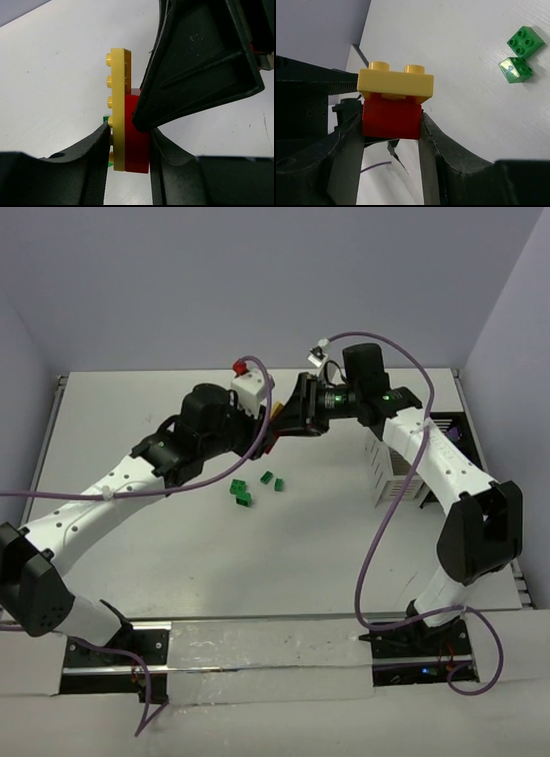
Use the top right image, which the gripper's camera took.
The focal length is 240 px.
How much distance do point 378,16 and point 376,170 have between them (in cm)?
47.0

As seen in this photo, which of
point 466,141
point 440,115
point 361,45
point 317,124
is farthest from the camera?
point 361,45

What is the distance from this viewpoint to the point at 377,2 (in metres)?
0.66

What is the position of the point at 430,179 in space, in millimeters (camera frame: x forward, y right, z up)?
(85, 6, -27)

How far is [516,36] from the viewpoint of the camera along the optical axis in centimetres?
32.9

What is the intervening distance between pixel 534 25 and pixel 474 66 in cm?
11.4

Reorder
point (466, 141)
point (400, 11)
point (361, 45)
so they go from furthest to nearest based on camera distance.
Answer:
1. point (361, 45)
2. point (400, 11)
3. point (466, 141)

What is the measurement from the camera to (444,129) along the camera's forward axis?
485mm

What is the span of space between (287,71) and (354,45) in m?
0.70

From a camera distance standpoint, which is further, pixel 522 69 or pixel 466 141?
pixel 466 141

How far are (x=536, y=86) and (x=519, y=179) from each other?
33.6cm

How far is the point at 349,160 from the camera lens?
9.9cm

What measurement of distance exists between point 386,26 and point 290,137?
51.6 centimetres

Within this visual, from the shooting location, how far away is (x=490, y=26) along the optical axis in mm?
377

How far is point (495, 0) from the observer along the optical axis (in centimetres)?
36.5

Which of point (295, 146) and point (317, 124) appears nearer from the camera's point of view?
point (295, 146)

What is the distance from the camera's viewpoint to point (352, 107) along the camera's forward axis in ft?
1.87

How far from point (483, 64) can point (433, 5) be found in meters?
0.17

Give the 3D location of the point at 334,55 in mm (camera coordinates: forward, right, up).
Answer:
(811, -275, 165)

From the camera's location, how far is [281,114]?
0.16m

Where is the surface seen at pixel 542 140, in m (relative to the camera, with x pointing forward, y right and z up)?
(0.333, 0.175, -0.051)

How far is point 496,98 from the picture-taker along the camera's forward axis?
382mm

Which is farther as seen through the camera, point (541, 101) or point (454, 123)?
point (454, 123)
